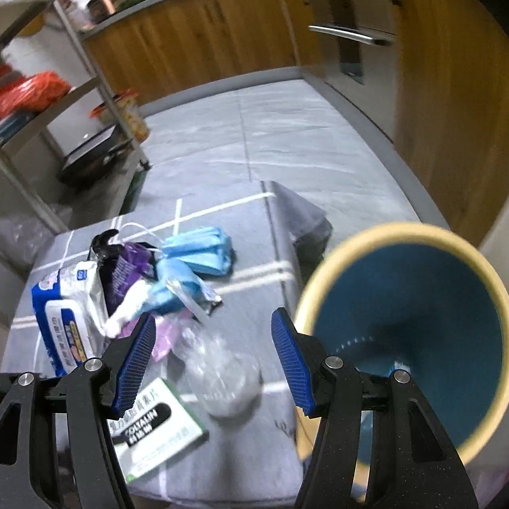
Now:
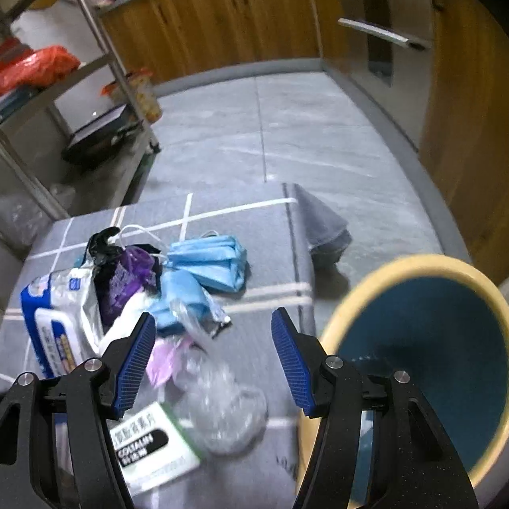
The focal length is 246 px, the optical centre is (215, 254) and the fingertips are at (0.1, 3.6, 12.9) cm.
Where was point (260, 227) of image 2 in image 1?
[242, 220]
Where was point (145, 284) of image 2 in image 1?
[144, 274]
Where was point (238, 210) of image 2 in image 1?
[223, 207]
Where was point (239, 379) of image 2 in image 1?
[233, 348]
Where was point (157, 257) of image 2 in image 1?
[153, 251]
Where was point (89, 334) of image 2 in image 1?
[95, 318]
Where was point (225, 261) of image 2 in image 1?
[213, 248]
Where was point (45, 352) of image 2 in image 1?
[54, 342]
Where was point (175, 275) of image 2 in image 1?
[170, 263]
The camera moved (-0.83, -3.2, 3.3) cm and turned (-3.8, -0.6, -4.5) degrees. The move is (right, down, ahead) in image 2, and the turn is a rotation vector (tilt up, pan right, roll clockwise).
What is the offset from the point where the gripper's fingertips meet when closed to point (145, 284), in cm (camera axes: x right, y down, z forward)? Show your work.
Match in image 1: (144, 274)
Lens distortion: small
Corrected for the turn = (144, 274) rotated by (3.8, 0.6, 4.5) degrees = (146, 252)
Disparity in y = 252 − 284 = -32 px
Pixels from centre = 252 − 254 = -2 px
Depth = (focal length × move down − pixels from centre × move ahead) / disparity = (246 × (-3.2) − (-2) × 3.3) / (-32) = (-787.2 − (-6.6)) / (-32) = -780.6 / (-32) = 24.4 cm
Right of the camera ≈ -7.1 cm
Down from the camera ≈ 3.1 cm
Offset = (right, down, depth) − fingertips = (-7.1, 3.1, 24.4) − (0.1, 3.6, 12.9) = (-7.2, -0.5, 11.5) cm
Is that point where the fingertips would close? no
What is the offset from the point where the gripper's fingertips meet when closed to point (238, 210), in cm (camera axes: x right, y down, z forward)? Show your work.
Match in image 1: (223, 207)
Lens distortion: small
Corrected for the turn = (223, 207) rotated by (3.8, 0.6, 4.5) degrees = (230, 191)
Disparity in y = 191 − 210 = -19 px
Pixels from centre = 191 − 254 = -63 px
Depth = (focal length × move down − pixels from centre × move ahead) / disparity = (246 × (-3.2) − (-63) × 3.3) / (-19) = (-787.2 − (-207.9)) / (-19) = -579.3 / (-19) = 30.5 cm
Right of the camera ≈ 3.0 cm
Down from the camera ≈ -5.6 cm
Offset = (right, down, depth) − fingertips = (3.0, -5.6, 30.5) − (0.1, 3.6, 12.9) = (2.9, -9.2, 17.6) cm
Is that point where the fingertips would close? no
